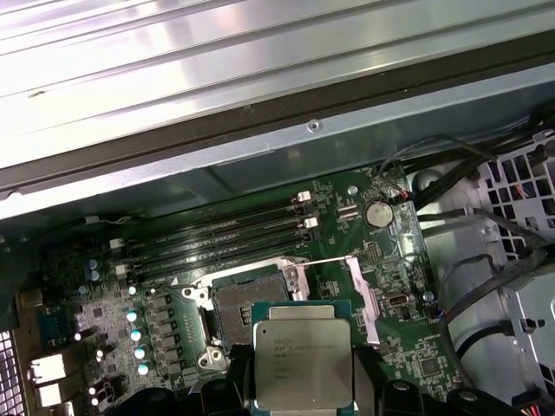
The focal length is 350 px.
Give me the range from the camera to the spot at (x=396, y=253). Approximately 27.0 centimetres
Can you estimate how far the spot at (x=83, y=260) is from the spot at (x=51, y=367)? Approximately 8.0 centimetres
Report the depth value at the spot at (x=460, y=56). Approximately 12.6 centimetres
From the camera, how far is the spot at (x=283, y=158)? Approximately 18.4 centimetres
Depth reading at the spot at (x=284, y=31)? Approximately 30.5 centimetres
